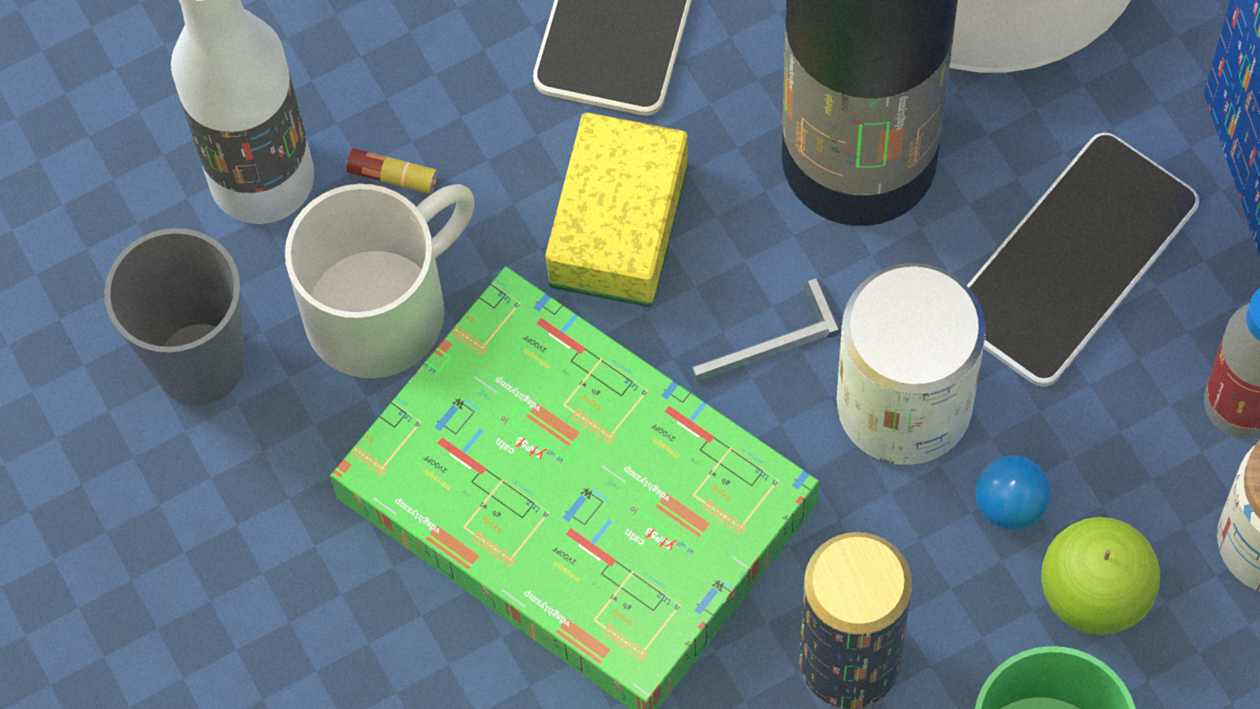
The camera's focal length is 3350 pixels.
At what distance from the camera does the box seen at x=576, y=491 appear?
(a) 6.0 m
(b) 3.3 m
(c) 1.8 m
(c) 1.8 m
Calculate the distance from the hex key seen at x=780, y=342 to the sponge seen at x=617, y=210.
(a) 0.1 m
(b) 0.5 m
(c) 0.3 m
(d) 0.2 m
(a) 0.1 m
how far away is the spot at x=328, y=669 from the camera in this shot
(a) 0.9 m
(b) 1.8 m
(b) 1.8 m
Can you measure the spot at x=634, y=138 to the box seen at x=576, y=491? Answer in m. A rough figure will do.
0.2 m
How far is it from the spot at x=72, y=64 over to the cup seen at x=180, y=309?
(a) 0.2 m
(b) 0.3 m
(a) 0.2 m
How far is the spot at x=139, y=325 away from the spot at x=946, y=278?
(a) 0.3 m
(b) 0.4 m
(b) 0.4 m
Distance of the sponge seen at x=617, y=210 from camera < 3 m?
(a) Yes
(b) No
(a) Yes
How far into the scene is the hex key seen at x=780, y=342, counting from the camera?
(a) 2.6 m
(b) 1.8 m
(b) 1.8 m
